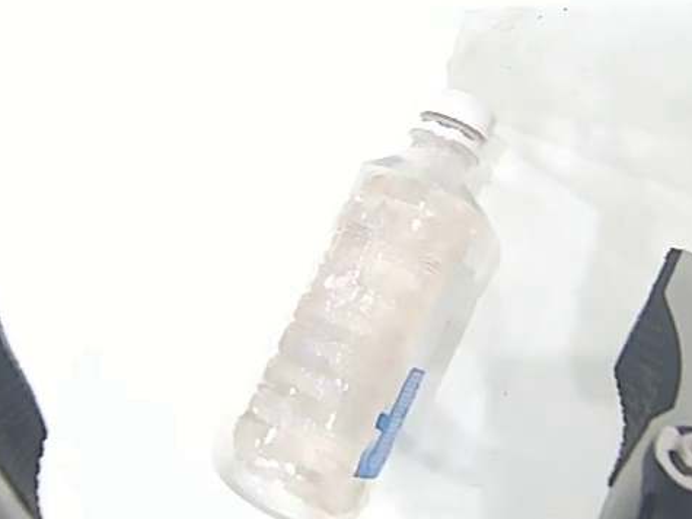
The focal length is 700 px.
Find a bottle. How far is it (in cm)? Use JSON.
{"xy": [372, 336], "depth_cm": 26.9}
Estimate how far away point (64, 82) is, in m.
0.36
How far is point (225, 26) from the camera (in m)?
0.35
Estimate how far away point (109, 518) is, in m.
0.33
